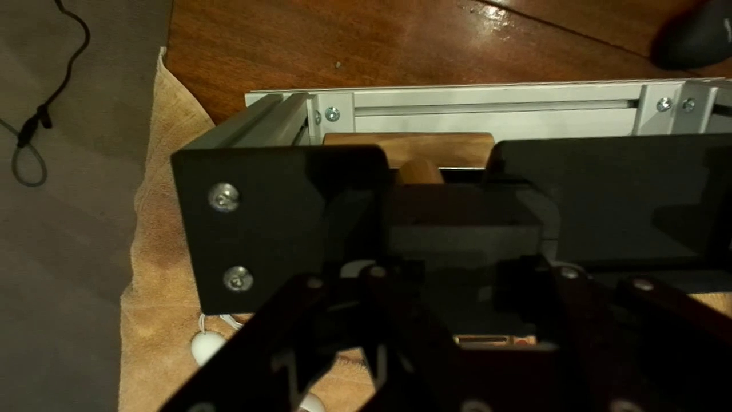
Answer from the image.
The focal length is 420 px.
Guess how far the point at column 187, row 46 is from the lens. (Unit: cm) approximately 40.5 cm
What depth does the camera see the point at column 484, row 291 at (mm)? approximately 143 mm
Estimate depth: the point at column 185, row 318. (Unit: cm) approximately 50.0 cm
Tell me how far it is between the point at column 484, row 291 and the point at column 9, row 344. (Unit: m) approximately 1.892 m
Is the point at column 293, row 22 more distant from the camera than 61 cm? no
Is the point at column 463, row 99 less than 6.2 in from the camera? no
